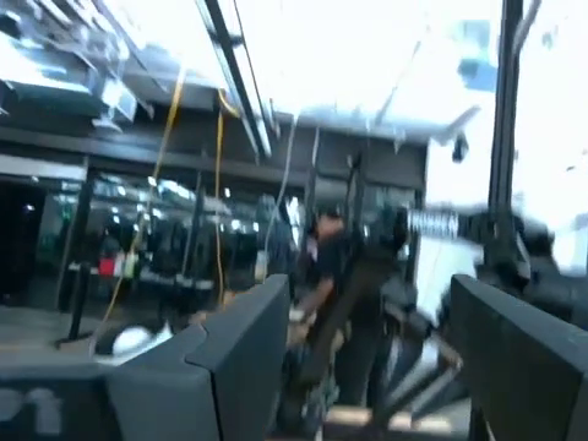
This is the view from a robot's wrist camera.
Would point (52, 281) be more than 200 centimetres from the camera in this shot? Yes.
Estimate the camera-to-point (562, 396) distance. ~6 centimetres.
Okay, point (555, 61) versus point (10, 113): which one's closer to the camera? Point (555, 61).
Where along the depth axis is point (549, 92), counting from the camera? ~313 centimetres.
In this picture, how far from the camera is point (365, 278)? ~64 centimetres.
